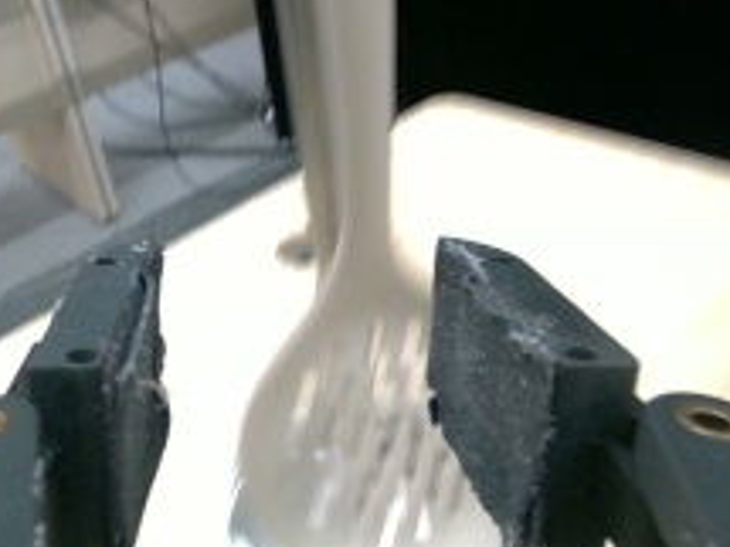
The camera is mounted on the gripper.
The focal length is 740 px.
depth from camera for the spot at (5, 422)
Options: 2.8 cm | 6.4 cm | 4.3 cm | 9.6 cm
6.4 cm

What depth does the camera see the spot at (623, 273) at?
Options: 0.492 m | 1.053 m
0.492 m

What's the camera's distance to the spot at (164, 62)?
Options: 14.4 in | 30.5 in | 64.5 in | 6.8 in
64.5 in

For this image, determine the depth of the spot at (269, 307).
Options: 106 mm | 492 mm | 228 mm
492 mm

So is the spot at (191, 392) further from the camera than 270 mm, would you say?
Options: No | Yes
Yes

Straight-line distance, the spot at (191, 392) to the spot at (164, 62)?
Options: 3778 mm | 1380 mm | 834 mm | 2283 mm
1380 mm

